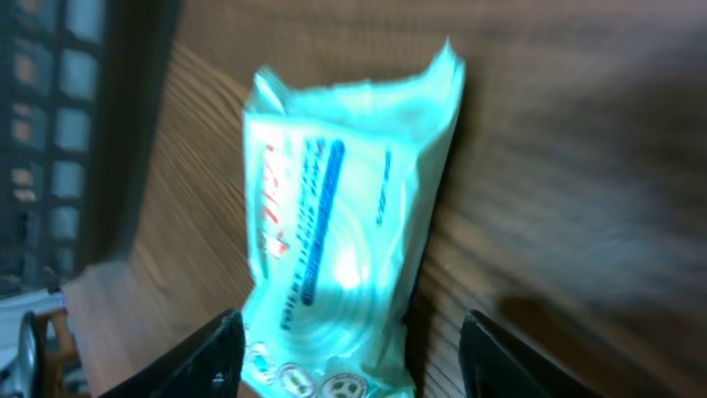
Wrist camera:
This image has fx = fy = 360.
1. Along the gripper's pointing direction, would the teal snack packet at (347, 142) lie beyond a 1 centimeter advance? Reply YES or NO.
YES
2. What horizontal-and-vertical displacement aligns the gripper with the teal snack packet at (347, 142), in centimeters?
left by 0.1 centimeters, up by 4.2 centimeters
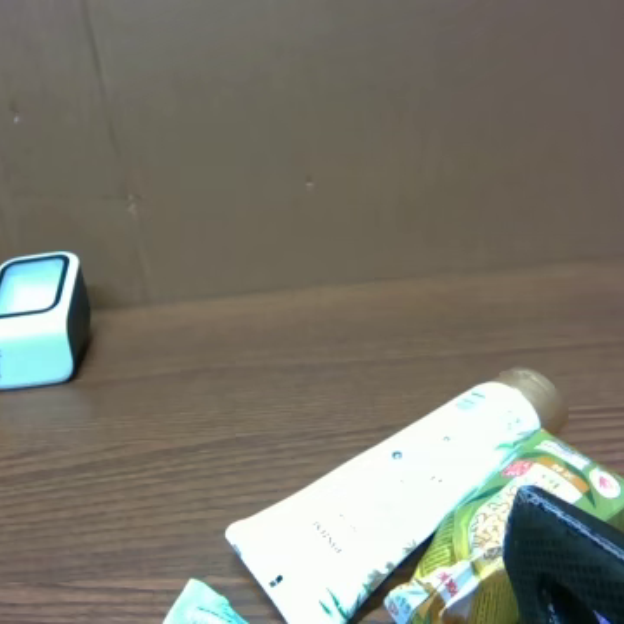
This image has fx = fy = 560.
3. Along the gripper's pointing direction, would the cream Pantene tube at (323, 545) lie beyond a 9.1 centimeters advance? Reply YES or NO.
YES
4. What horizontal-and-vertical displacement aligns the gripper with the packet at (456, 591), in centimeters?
right by 9.2 centimeters, down by 12.8 centimeters
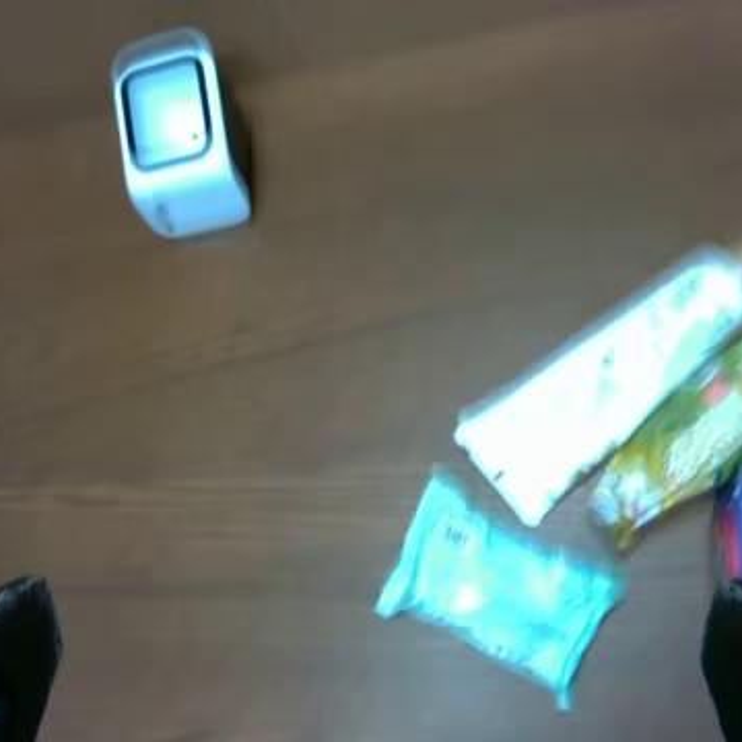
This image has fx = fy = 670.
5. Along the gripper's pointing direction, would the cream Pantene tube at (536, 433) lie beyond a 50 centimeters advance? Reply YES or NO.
NO
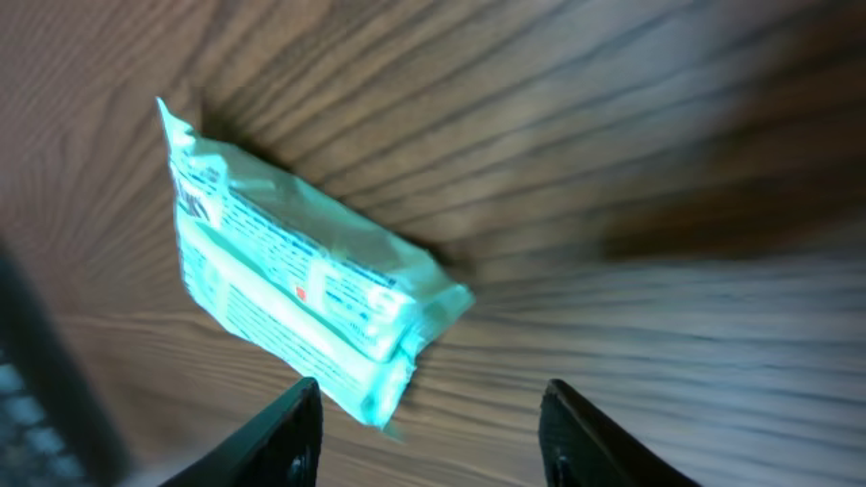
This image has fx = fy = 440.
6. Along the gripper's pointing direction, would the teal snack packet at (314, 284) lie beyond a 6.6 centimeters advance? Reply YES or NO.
NO
